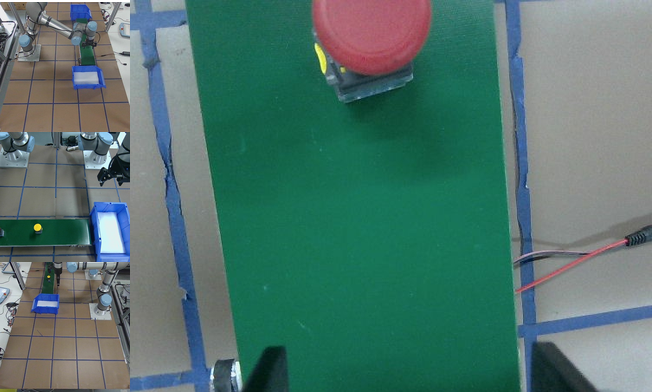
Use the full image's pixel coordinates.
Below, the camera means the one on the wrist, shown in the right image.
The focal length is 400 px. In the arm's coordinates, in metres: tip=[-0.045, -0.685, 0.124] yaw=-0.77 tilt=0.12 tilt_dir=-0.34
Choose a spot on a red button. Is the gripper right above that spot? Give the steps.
Red button: at (371, 34)
Going straight down, the gripper lands at: (388, 310)
Gap right in the picture ≈ -0.012 m
Gap up in the picture ≈ 0.120 m
Picture right, in the arm's axes = (cos(yaw), sin(yaw)) = (cos(-0.77), sin(-0.77)) = (0.718, -0.696)
Picture up, in the arm's axes = (-sin(yaw), cos(yaw)) = (0.696, 0.718)
Move = gap right * picture right + gap up * picture up = -0.012 * (0.718, -0.696) + 0.120 * (0.696, 0.718) = (0.075, 0.095) m
Goal = tip + move = (-0.045, -0.685) + (0.075, 0.095) = (0.030, -0.590) m
Length of the move = sqrt(0.075^2 + 0.095^2) = 0.121 m
Lined up (within 0.02 m)? 0.121 >= 0.02, so no
